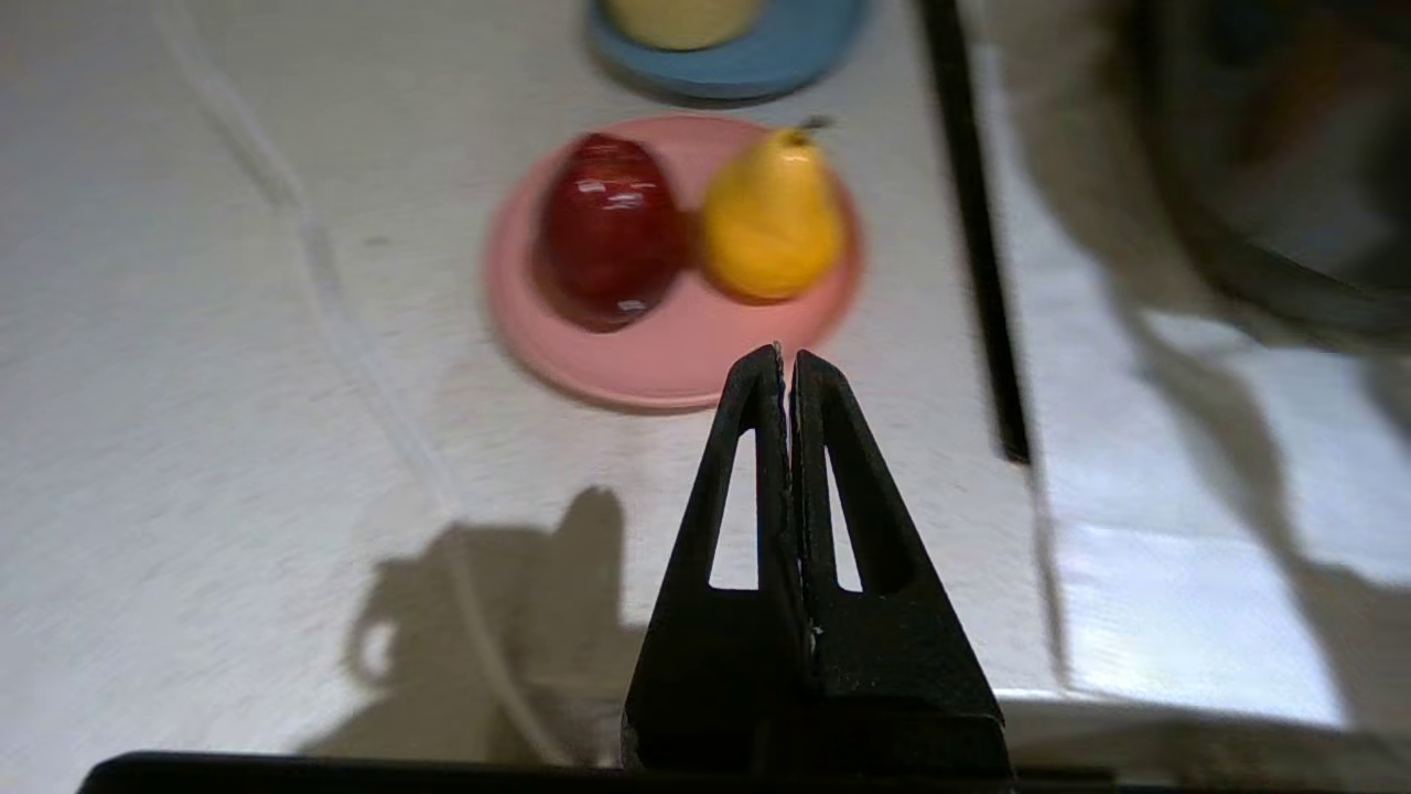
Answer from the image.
How many cm is the apple from the camera along each axis? The axes are x right, y down, z forward; give signed x, y, z.
Answer: -4.2, -7.9, 30.6
With the camera at the origin and axes x right, y down, z forward, what are the coordinates of the pear in cm?
Answer: 2.9, -8.4, 32.1
